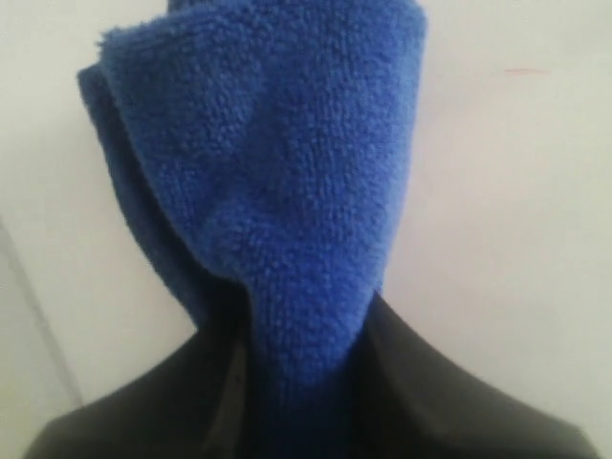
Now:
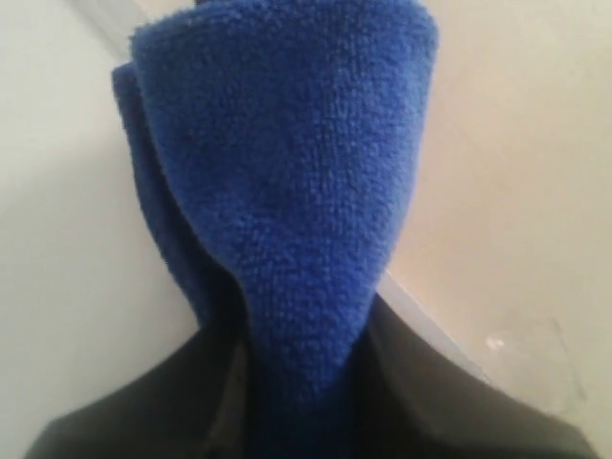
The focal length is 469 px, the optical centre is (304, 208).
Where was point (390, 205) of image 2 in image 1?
moved
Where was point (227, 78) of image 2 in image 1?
moved
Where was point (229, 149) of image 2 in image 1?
moved
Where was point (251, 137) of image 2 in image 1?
moved
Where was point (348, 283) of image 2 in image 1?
moved
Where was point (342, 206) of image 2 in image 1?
moved
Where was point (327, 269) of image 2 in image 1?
moved
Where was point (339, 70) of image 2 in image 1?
moved
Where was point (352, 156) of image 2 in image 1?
moved
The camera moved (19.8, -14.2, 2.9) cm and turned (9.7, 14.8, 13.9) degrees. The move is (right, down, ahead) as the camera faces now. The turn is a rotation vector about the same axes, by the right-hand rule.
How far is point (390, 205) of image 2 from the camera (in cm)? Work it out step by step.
Match in image 1: it moved, so can't triangulate
Depth ~ 9.3 cm
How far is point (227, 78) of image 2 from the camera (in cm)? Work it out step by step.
Match in image 1: it moved, so can't triangulate
Depth ~ 8.4 cm
